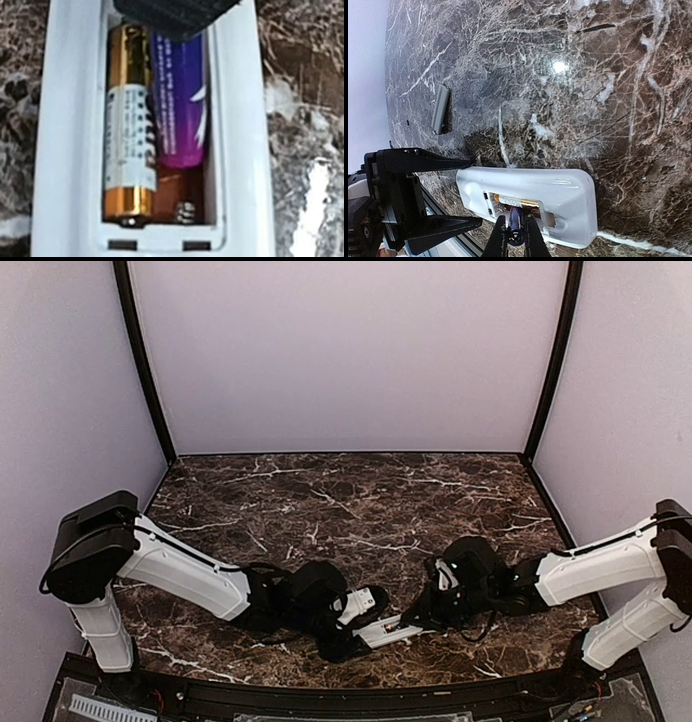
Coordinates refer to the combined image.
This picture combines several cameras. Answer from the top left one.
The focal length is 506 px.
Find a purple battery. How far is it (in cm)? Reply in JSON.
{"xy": [179, 102], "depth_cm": 9.8}
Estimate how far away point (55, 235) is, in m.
0.091
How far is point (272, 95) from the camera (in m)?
0.126
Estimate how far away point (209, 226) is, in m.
0.093
